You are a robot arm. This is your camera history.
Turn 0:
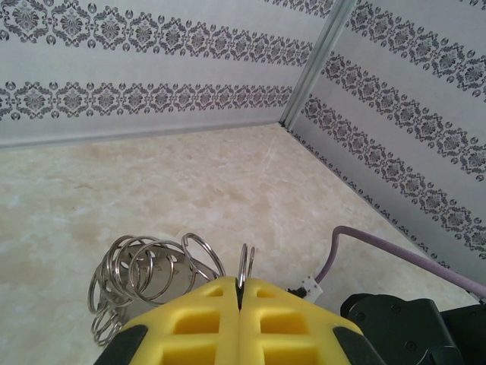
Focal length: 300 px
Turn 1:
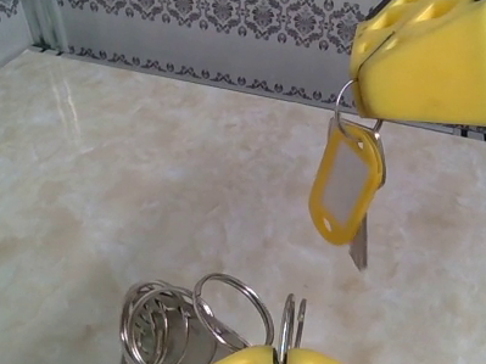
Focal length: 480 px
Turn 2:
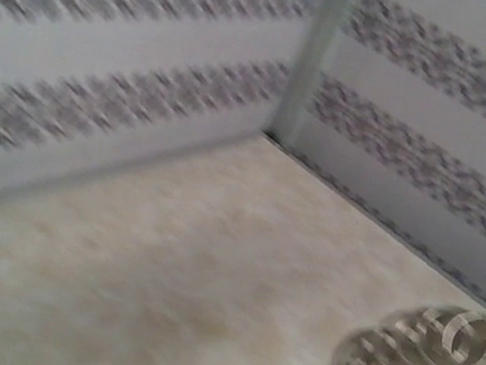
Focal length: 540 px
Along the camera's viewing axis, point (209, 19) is 65.3 cm out.
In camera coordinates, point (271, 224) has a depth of 65.1 cm.
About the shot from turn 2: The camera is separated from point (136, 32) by 58.3 cm.
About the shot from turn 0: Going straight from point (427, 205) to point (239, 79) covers 56.4 cm.
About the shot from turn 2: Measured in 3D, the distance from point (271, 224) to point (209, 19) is 25.2 cm.
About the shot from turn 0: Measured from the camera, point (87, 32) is 48.6 cm away.
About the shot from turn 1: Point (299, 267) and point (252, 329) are 7.6 cm apart.
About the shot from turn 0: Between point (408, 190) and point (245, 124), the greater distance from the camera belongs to point (245, 124).
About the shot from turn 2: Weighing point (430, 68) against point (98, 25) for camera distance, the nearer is point (98, 25).
